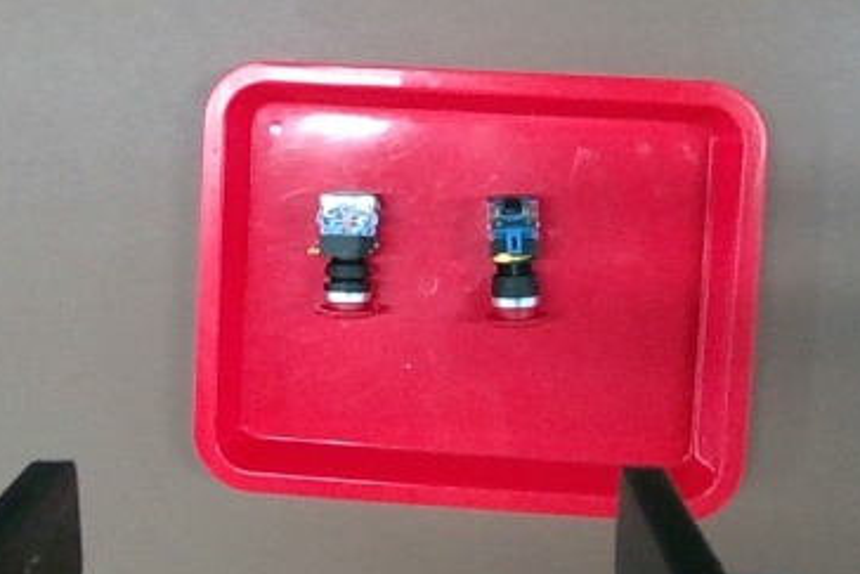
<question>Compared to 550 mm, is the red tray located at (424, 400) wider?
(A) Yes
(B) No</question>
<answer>B</answer>
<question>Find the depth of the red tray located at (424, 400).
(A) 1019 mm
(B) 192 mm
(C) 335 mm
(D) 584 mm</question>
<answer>D</answer>
